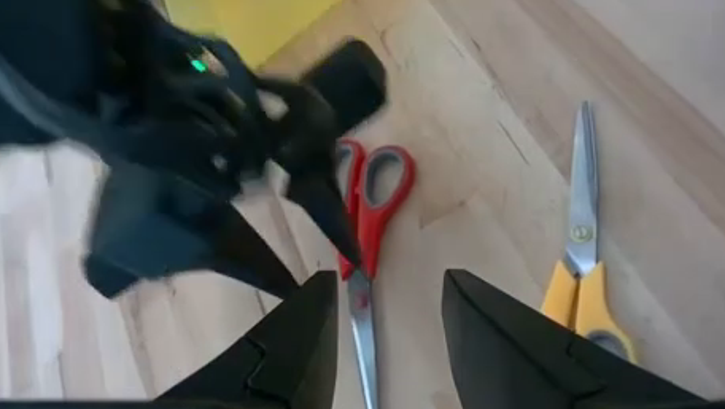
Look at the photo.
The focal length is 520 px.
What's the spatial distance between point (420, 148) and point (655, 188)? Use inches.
Straight line: 6 in.

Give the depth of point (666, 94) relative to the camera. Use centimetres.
It's roughly 29 cm from the lens.

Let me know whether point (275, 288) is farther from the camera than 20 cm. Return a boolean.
true

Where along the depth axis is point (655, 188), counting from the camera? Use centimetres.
Approximately 28 cm.

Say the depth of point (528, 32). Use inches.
It's about 13 in away.

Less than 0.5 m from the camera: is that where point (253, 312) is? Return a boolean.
true

